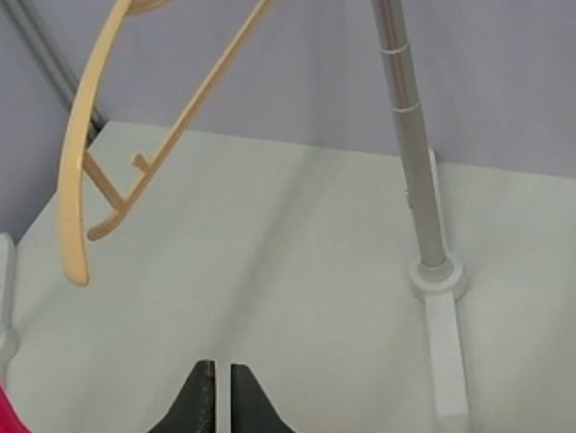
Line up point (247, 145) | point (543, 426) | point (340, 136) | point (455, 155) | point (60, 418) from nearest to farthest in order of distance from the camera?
point (543, 426), point (60, 418), point (455, 155), point (340, 136), point (247, 145)

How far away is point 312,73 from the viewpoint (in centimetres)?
84.2

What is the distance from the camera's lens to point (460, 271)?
0.728m

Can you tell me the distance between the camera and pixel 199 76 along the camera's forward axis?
0.930 m

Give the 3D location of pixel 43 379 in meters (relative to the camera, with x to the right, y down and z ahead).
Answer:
(-0.296, 0.196, 0.798)

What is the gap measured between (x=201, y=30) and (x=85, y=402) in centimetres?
46.7

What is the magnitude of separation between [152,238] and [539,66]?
0.499 meters

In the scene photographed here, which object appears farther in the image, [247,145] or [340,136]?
[247,145]

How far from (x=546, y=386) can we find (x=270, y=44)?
18.94 inches

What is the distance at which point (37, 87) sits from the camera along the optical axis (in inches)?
39.86

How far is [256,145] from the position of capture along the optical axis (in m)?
0.976

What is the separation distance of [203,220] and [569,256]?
1.436 ft

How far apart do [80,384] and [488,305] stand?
1.526 feet

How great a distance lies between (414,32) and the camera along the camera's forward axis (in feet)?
2.423

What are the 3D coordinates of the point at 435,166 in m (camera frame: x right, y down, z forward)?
(0.177, -0.059, 0.861)

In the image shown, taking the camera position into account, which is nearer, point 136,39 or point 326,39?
point 326,39

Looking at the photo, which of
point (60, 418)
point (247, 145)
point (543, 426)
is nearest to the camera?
point (543, 426)

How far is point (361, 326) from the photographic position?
29.23 inches

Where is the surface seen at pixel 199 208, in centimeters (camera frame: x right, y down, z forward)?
(-11.9, -0.9, 92.2)

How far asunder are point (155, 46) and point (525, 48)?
1.508ft

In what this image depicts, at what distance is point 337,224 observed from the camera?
84.5 cm

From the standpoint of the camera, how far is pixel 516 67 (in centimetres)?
72.4
